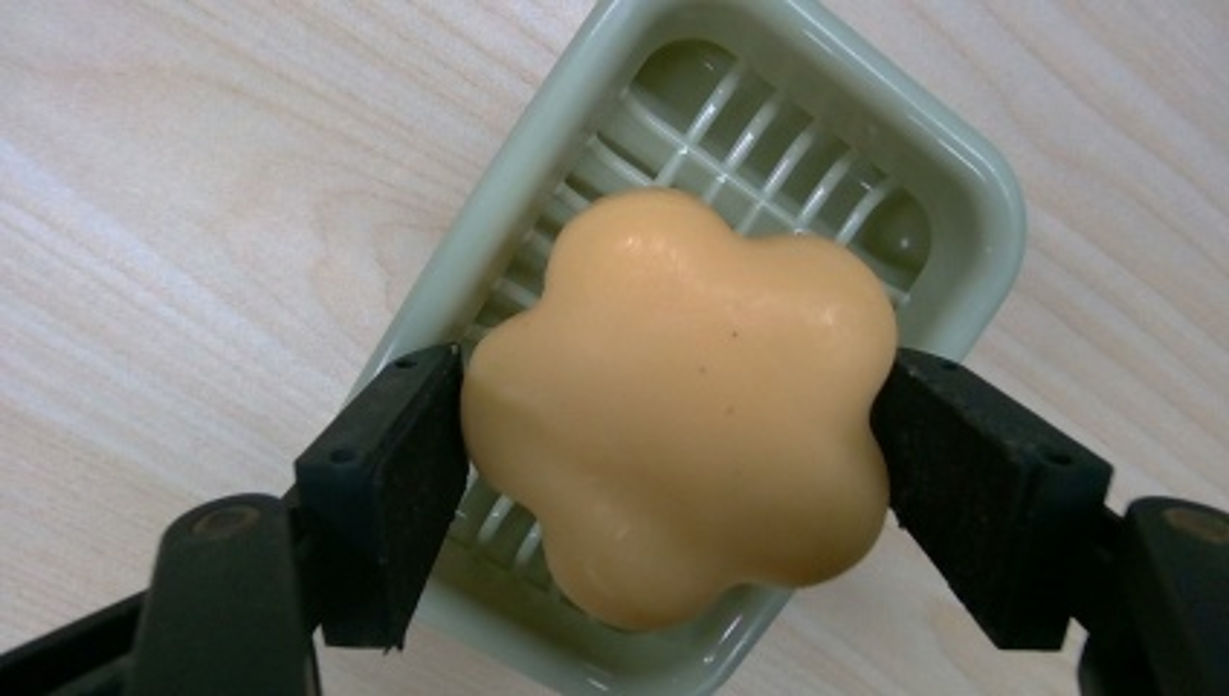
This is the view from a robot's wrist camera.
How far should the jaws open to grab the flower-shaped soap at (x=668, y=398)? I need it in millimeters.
approximately 51 millimeters
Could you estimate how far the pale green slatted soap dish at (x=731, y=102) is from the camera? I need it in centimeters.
approximately 11.8 centimeters
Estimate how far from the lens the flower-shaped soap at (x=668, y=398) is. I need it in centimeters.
approximately 7.3 centimeters
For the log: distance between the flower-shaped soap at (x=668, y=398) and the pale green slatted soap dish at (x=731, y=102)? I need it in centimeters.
approximately 7.0 centimeters
